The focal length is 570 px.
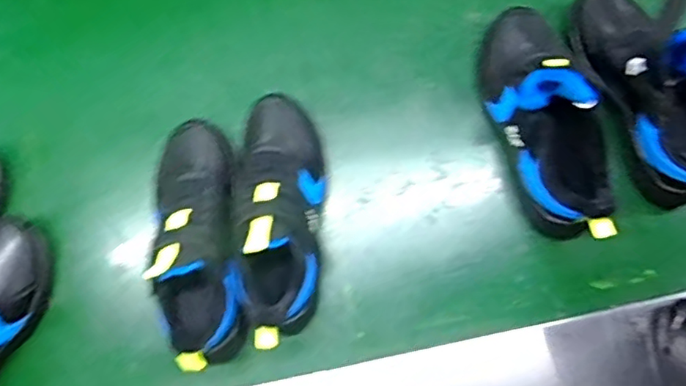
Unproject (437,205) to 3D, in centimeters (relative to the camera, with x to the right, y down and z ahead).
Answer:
(11.1, 1.4, 67.4)

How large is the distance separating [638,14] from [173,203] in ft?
1.823

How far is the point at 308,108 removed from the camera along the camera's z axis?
70.6cm

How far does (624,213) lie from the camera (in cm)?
64.6

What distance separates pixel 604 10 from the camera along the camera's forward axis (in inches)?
26.21

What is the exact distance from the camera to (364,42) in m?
0.708

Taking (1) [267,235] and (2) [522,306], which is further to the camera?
(2) [522,306]

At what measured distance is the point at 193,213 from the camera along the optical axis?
23.30 inches

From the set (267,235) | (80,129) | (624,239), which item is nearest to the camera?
(267,235)

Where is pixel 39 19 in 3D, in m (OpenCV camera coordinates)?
(-0.388, -0.222, 0.735)

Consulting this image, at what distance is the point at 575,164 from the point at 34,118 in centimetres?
62.6

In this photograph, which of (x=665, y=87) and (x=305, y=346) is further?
(x=305, y=346)

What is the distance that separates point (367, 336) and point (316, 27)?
0.377 m

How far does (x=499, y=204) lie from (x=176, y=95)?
0.415 meters

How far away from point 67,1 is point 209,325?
46.4cm

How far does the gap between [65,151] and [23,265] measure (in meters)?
0.151

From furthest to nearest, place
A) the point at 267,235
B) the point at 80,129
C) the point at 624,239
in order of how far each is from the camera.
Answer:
the point at 80,129
the point at 624,239
the point at 267,235

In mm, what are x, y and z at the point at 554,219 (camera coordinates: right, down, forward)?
(223, 28, 605)

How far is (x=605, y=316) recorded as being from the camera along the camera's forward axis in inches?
24.50

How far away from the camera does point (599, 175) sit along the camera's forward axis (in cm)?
58.1

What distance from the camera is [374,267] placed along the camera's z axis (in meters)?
0.660

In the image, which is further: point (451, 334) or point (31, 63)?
point (31, 63)

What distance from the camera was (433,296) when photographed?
2.114ft
